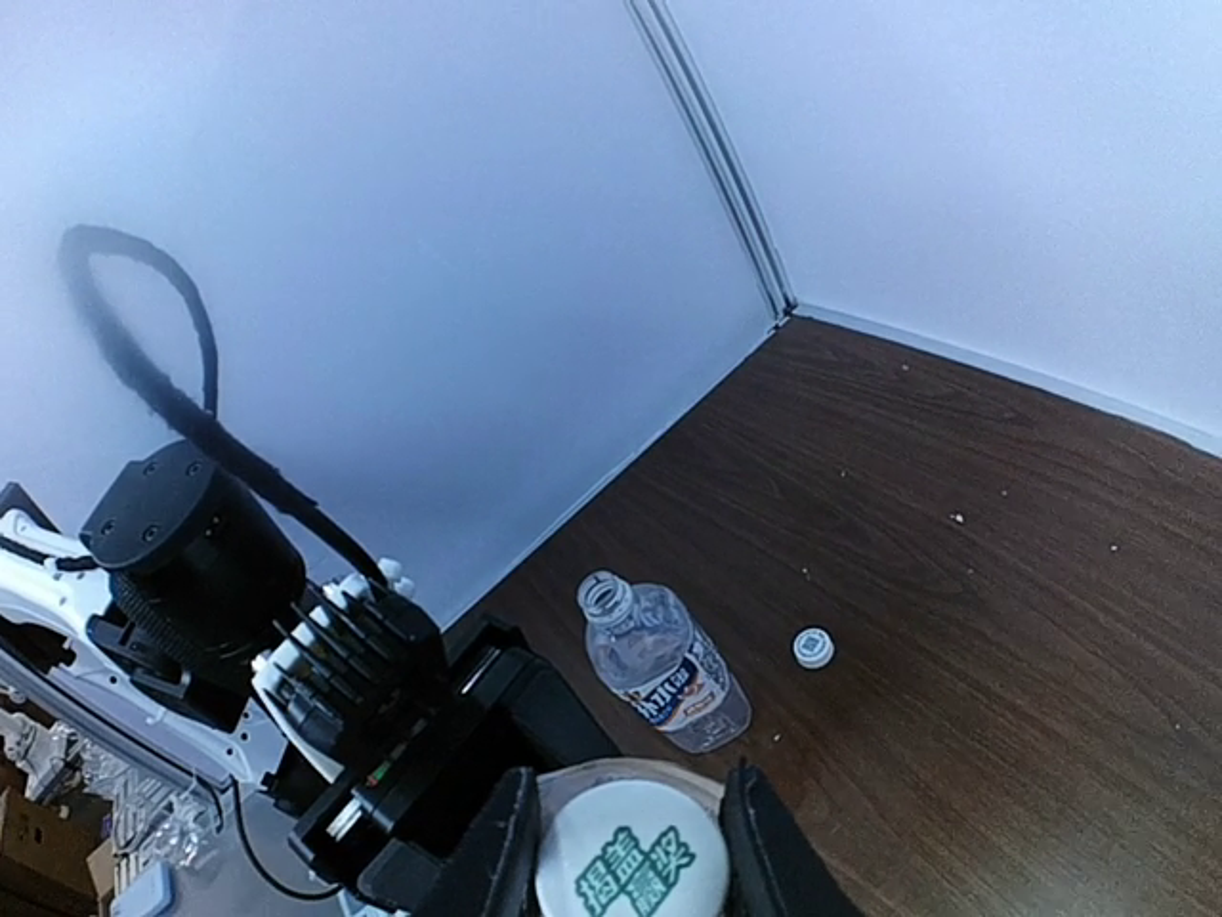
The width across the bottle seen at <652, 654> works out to seven centimetres.
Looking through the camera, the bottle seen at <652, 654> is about thirty-eight centimetres away.
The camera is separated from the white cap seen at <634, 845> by eight centimetres.
